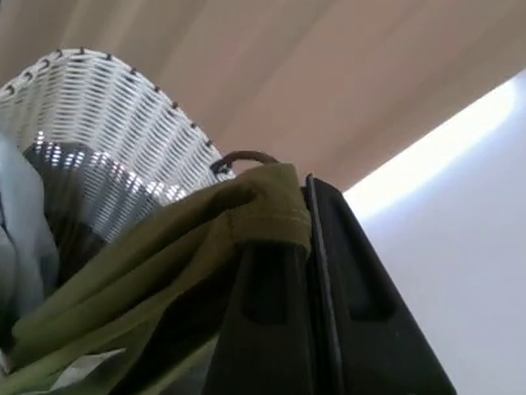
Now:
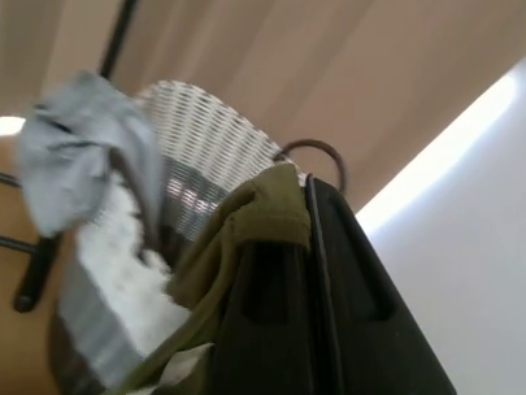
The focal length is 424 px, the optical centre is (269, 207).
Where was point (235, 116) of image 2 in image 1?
[168, 105]
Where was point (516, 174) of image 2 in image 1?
[501, 207]
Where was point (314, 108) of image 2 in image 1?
[280, 90]
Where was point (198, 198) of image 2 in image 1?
[121, 196]
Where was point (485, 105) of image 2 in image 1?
[477, 116]
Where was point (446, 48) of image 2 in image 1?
[444, 40]
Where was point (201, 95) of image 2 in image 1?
[126, 72]
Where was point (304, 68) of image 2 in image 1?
[272, 41]
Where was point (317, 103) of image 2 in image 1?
[284, 85]
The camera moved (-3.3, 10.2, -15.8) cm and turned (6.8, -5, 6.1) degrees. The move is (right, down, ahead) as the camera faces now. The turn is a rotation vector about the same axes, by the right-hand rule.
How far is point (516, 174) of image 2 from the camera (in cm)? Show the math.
Same point in image 1: (501, 207)
Lens distortion: small
Without the rotation = (501, 207) rotated by (-6.8, 5, -6.1) degrees = (554, 231)
Parallax in y = 231 - 174 = 57 px
Pixels from centre = 231 - 207 = 24 px
Depth = (focal length * move down - pixels from centre * move ahead) / parallax = (424 * 10.2 - 24 * (-15.8)) / 57 = (4324.8 - (-379.2)) / 57 = 4704 / 57 = 82.5 cm
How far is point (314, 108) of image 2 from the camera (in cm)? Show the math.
Same point in image 1: (280, 90)
Lens distortion: small
Without the rotation = (280, 90) rotated by (-6.8, 5, -6.1) degrees = (307, 140)
Parallax in y = 140 - 108 = 32 px
Pixels from centre = 140 - 207 = -67 px
Depth = (focal length * move down - pixels from centre * move ahead) / parallax = (424 * 10.2 - (-67) * (-15.8)) / 32 = (4324.8 - 1058.6) / 32 = 3266.2 / 32 = 102.1 cm
